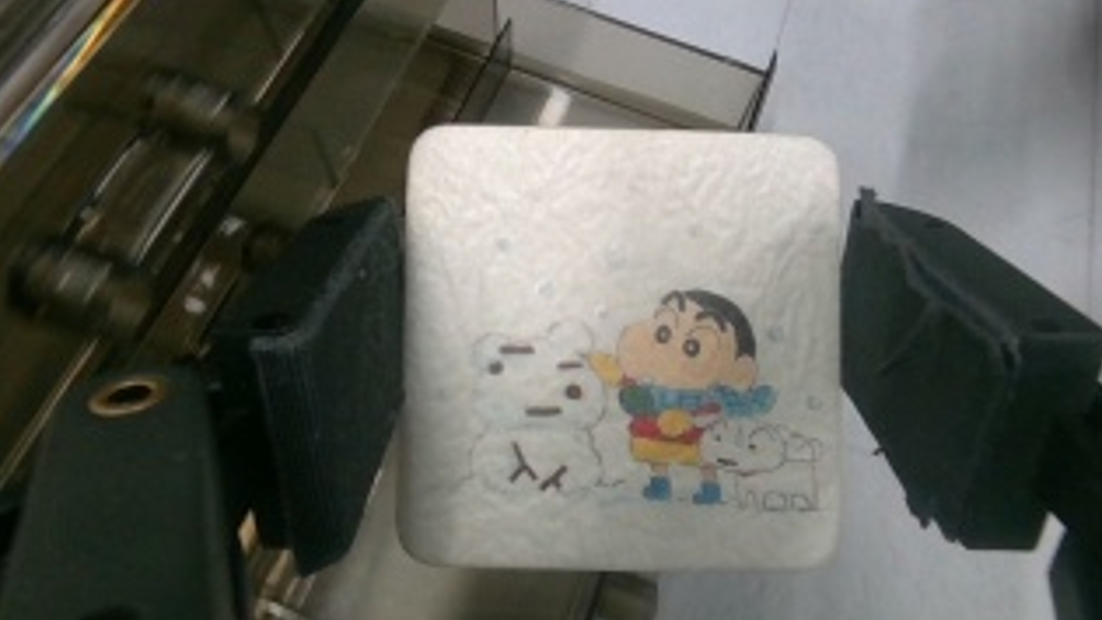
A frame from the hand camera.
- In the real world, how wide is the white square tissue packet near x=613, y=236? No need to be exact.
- roughly 5 centimeters
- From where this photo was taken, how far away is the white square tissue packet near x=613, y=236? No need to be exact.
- roughly 9 centimeters
